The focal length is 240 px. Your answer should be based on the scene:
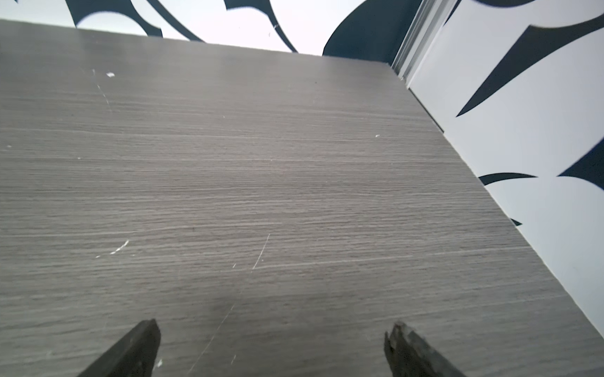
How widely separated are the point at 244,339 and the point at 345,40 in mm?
440

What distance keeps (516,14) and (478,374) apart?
38.3cm

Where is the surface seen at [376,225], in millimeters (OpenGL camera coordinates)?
(60, -29, -201)

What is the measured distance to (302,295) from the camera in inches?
5.82

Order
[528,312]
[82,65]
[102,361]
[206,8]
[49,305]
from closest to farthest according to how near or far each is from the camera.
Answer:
[102,361]
[49,305]
[528,312]
[82,65]
[206,8]

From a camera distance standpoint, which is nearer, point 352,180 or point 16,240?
point 16,240

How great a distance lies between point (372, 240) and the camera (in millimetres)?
190

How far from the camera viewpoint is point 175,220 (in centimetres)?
15.9

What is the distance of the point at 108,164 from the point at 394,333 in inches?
8.69

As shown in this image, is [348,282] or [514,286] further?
[514,286]

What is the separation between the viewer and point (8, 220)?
0.436 ft

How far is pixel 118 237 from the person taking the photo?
14.2 cm

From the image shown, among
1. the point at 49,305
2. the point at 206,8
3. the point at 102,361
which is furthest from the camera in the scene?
the point at 206,8

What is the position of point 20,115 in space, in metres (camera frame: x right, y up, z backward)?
(-0.251, 0.062, -0.189)

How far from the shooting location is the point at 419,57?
0.431 metres

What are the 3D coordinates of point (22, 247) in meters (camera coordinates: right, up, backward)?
(-0.170, -0.034, -0.125)

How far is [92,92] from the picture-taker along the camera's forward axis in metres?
0.227

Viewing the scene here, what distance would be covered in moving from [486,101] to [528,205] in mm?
141

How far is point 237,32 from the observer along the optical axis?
0.371 metres

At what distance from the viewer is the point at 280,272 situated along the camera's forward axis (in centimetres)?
15.4

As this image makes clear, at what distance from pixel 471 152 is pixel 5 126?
53.3 cm

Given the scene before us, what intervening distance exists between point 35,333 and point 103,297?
30mm

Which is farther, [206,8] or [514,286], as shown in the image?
[206,8]
